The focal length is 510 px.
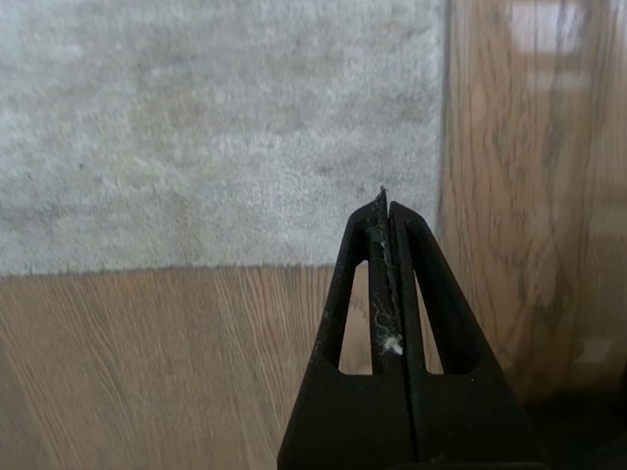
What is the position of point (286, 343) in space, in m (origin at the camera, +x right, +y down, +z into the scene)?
(-0.029, 0.120, 0.560)

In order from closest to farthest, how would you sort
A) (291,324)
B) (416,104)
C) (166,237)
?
(416,104) < (166,237) < (291,324)

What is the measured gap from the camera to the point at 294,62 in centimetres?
43.6

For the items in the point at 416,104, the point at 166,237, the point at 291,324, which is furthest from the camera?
the point at 291,324

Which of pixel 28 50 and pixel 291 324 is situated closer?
pixel 28 50

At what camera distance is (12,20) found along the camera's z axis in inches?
17.48

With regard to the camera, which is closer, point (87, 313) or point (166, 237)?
point (166, 237)

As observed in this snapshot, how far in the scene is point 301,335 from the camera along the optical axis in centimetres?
55.4

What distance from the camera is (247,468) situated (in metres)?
0.64

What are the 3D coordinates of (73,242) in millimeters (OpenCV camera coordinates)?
(-241, 8, 523)

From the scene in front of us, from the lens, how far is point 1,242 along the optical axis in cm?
53.2

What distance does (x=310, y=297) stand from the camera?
536 mm

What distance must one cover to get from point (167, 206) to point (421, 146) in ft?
0.81

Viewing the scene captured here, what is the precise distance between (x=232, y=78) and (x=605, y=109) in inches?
13.10

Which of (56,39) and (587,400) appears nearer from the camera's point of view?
(56,39)

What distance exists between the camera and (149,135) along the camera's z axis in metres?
0.47

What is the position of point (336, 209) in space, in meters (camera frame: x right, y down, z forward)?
(0.023, -0.023, 0.472)

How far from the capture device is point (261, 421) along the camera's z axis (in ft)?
2.00

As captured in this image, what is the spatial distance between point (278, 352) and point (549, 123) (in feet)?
1.19

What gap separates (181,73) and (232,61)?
0.153ft

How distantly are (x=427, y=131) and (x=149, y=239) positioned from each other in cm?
28.9

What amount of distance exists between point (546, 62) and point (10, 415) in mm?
717

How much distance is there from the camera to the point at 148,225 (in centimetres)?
50.8
